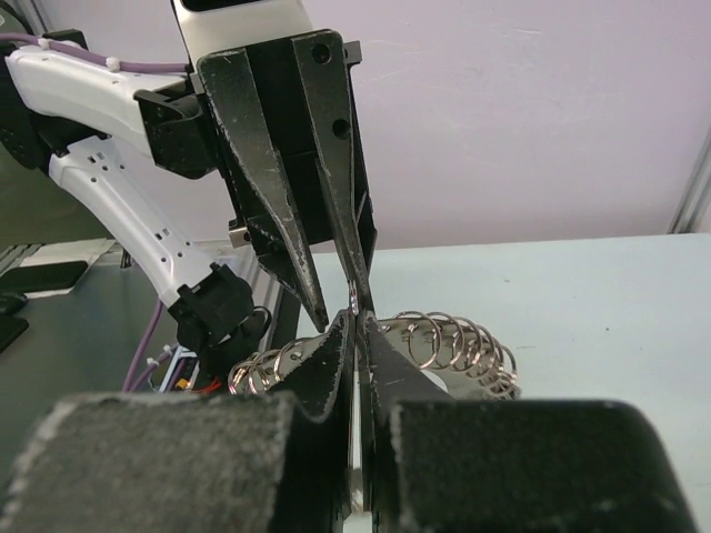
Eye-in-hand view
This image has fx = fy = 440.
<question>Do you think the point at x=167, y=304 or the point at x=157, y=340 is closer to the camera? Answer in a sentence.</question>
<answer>The point at x=167, y=304 and the point at x=157, y=340 differ in depth, and the closer of them is the point at x=167, y=304.</answer>
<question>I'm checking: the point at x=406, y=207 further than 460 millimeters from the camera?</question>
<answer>yes</answer>
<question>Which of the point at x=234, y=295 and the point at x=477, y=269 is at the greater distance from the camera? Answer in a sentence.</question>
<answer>As for the point at x=234, y=295 and the point at x=477, y=269, the farther away is the point at x=477, y=269.</answer>
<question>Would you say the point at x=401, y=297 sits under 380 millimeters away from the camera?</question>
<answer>no</answer>
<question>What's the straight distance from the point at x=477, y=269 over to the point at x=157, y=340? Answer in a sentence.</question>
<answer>A string stretched from the point at x=477, y=269 to the point at x=157, y=340 would measure 506 millimeters.</answer>
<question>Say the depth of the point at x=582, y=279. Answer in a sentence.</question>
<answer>Looking through the camera, the point at x=582, y=279 is about 671 millimeters away.</answer>
